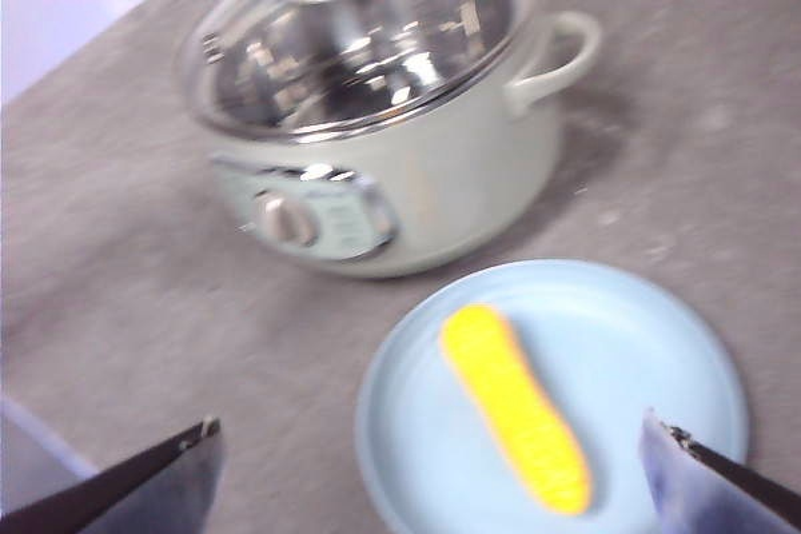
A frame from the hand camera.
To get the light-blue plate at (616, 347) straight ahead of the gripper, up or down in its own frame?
Down.

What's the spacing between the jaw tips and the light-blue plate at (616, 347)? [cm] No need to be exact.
25 cm.

